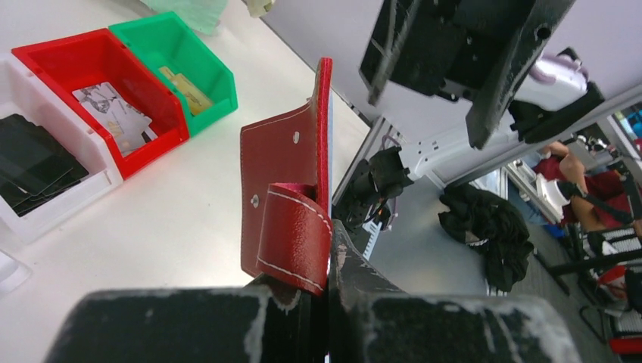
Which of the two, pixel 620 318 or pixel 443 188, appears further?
pixel 620 318

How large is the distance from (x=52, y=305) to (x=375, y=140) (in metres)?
0.709

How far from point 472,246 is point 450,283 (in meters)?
0.176

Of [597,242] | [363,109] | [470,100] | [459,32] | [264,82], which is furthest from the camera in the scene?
[597,242]

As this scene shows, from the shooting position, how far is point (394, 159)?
0.621 m

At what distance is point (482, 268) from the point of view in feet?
2.972

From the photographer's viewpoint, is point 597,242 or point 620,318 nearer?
point 620,318

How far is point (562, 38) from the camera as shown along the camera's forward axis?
0.664 meters

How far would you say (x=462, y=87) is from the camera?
243mm

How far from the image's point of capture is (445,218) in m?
0.871

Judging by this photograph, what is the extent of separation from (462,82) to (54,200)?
431 millimetres

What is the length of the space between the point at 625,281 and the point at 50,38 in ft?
15.409

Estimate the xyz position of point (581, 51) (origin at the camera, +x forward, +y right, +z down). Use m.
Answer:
(0.666, 0.524, -0.271)

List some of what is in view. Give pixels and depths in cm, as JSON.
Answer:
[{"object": "red bin", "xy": [148, 147], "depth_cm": 44.6}, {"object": "white bin", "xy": [68, 208], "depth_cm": 37.4}, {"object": "green bin", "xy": [216, 106], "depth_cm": 54.9}]

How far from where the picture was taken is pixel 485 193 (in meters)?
0.947

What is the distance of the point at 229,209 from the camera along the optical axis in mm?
529

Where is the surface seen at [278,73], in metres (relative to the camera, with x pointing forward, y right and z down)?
(0.747, -0.110, -0.249)

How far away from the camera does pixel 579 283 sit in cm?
371.3
